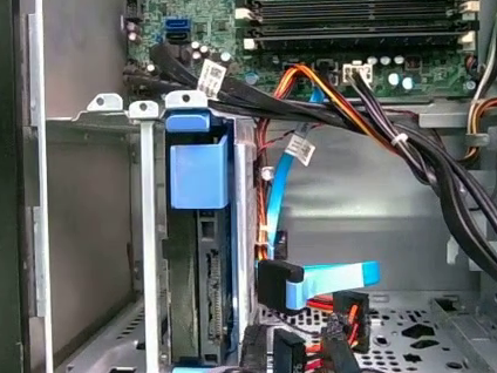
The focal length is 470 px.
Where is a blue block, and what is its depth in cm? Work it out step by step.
Location: (198, 174)
Edge pixels: (198, 145), (199, 209)
Apparent span = √((199 − 198)² + (209 − 145)²) = 64 px
Physical span ≈ 2.6 cm
Depth = focal length × physical span / apparent span = 470 × 2.6 / 64 = 19.1 cm
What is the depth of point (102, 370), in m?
0.207
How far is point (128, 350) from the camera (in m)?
0.227
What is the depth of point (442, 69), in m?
0.317
